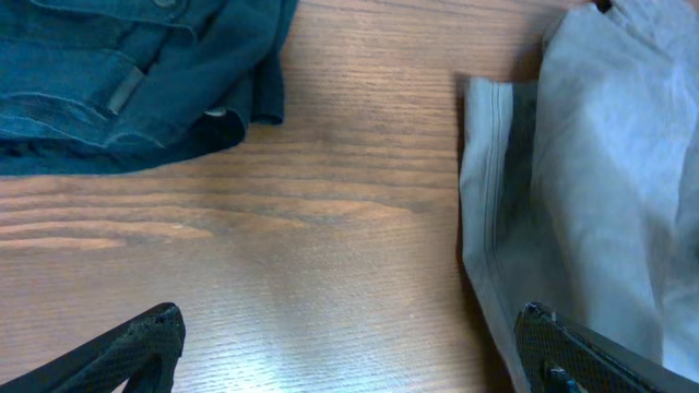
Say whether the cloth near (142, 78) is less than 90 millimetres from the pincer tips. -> no
